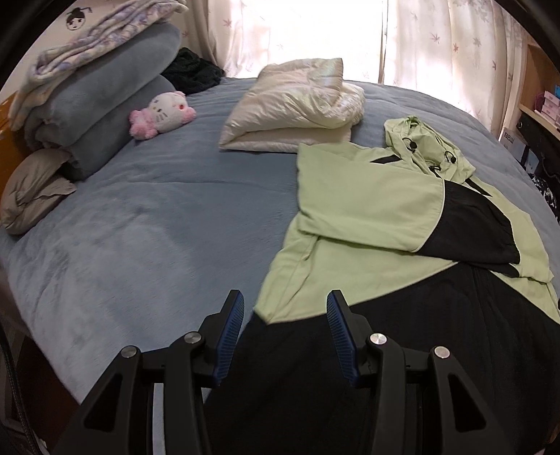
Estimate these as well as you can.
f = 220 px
Query: What's the spatial distance between pixel x=398, y=172 and pixel x=245, y=245?
a. 13.6 cm b. 64.3 cm c. 6.2 cm d. 29.5 cm
Result: d
Query: What's the spatial distance between pixel x=92, y=249 and pixel x=211, y=345?
a. 34.9 cm b. 113.5 cm c. 62.9 cm
Result: a
Query: What's the spatial distance between pixel x=233, y=312 and pixel x=275, y=218?
a. 21.6 cm b. 40.4 cm
Result: a
Query: Distance from camera: which is greater, pixel x=211, y=345 or pixel x=233, y=312?
a. pixel x=233, y=312 b. pixel x=211, y=345
Result: a
Query: what depth is pixel x=92, y=249 at
a. 123.6 cm b. 57.7 cm c. 12.6 cm d. 27.0 cm
Result: d
